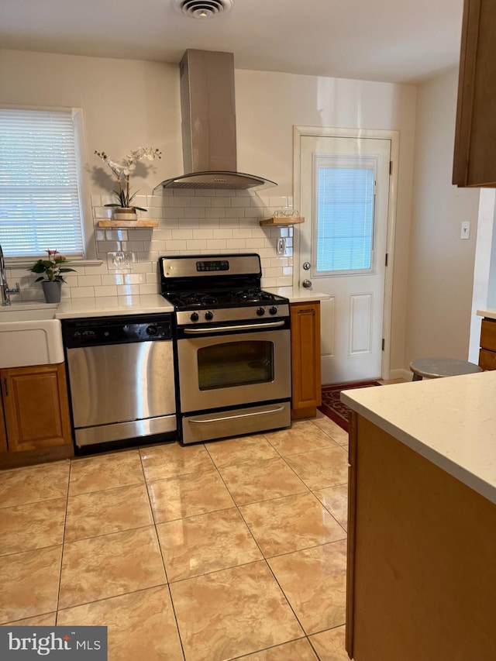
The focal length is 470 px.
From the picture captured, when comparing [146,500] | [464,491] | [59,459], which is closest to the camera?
[464,491]

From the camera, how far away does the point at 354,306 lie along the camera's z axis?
3.97 m

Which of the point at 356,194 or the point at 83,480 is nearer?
the point at 83,480

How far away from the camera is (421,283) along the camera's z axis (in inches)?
153

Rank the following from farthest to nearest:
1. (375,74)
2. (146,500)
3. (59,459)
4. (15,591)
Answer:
(375,74)
(59,459)
(146,500)
(15,591)

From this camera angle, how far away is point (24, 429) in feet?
8.86

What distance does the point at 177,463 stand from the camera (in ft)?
9.17

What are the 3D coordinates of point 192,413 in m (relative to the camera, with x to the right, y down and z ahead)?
(-0.36, 0.53, 2.99)

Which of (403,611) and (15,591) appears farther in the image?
(15,591)

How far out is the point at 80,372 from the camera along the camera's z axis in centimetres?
276

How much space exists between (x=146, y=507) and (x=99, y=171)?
2189mm

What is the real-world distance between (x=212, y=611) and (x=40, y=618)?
0.61m

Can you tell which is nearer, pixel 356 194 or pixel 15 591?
pixel 15 591

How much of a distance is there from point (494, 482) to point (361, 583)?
66cm

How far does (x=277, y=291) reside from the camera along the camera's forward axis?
3.50m

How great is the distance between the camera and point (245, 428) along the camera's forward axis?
3.12 metres

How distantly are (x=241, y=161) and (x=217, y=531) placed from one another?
2.55 m

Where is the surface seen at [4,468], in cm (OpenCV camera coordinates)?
(-145, 82, 277)

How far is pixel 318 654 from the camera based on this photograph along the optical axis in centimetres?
150

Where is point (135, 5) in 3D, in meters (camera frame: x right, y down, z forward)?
(-0.57, -1.65, 2.36)

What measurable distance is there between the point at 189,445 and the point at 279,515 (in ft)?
3.17

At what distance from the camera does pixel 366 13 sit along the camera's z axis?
252cm

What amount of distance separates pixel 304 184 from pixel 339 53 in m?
0.91
